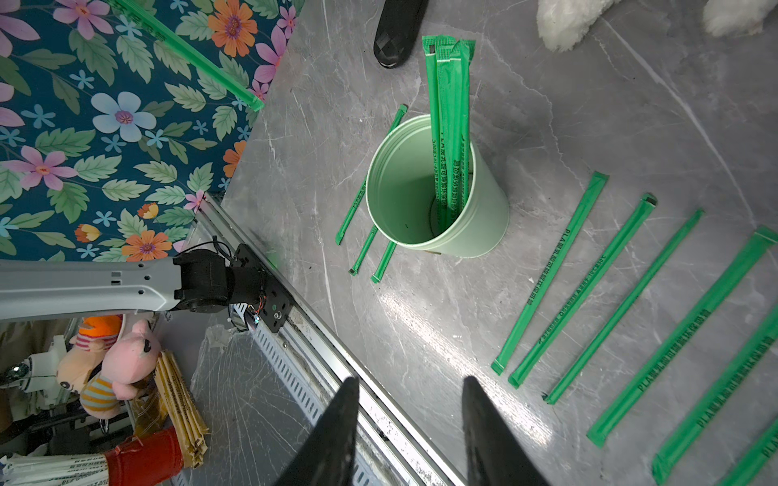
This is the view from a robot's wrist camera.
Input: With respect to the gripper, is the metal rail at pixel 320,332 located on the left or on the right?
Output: Left, as far as I can tell.
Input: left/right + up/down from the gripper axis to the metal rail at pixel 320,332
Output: It's 0.138 m left and 0.251 m down in the gripper's frame.
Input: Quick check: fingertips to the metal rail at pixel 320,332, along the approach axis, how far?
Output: 0.279 m.
